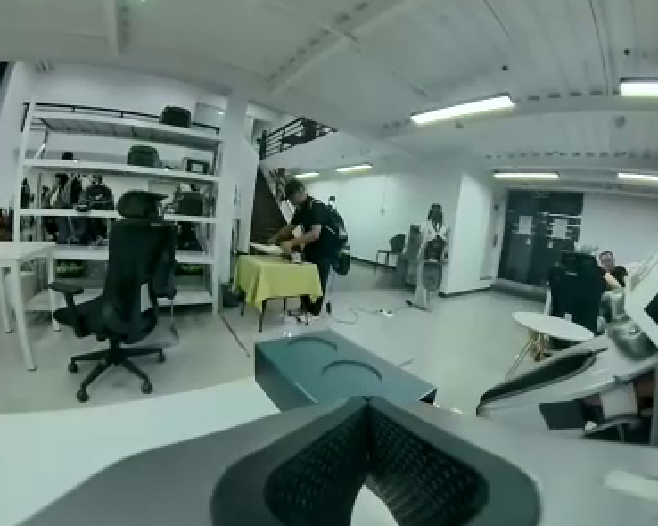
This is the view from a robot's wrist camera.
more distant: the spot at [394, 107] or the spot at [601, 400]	the spot at [394, 107]
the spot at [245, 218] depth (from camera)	521 cm
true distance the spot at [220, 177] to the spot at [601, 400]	321 cm
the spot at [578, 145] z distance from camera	294 cm
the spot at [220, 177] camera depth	283 cm
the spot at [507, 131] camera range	331 cm
